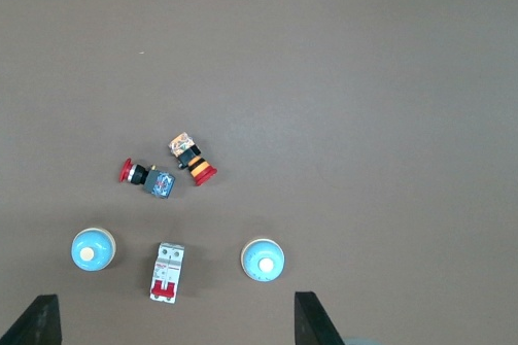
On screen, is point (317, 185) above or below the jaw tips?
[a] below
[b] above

b

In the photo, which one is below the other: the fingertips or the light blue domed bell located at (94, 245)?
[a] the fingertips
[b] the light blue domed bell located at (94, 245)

a

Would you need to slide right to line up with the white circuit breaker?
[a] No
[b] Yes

a

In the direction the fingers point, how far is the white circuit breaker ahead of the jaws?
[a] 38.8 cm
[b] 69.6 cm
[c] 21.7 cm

a

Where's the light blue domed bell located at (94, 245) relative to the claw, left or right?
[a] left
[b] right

a

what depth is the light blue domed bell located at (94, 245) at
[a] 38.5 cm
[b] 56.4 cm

b

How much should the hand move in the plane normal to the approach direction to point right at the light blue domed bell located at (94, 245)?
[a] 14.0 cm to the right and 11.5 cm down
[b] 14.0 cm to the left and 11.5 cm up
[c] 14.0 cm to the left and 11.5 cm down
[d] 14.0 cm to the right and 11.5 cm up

c

